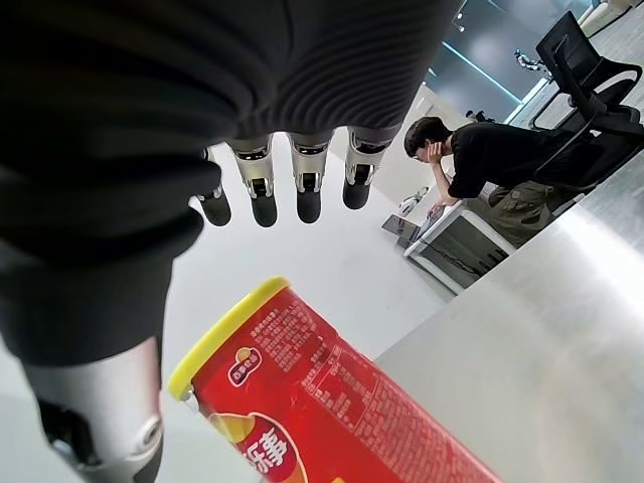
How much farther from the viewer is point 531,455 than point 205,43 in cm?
approximately 17.6 centimeters

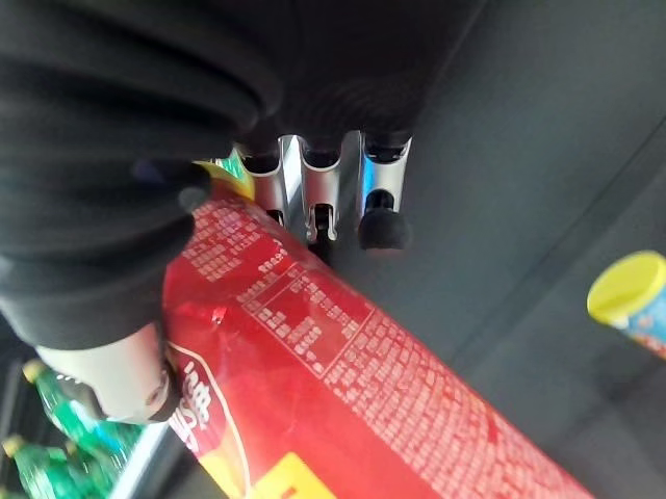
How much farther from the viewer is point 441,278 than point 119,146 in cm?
approximately 44.1 centimeters

